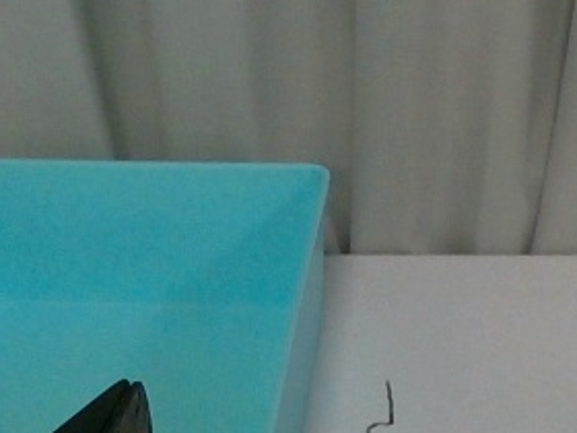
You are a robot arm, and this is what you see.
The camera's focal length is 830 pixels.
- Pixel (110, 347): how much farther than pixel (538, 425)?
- 3.0 in.
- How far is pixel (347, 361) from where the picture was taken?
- 19.3 in.
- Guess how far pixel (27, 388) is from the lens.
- 19.1 in.
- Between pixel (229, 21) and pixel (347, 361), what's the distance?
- 8.2 in.
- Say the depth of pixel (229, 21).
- 18.8 in.
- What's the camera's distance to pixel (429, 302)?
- 21.0 in.
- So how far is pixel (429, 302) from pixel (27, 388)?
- 9.7 in.
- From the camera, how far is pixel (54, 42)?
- 19.3 in.
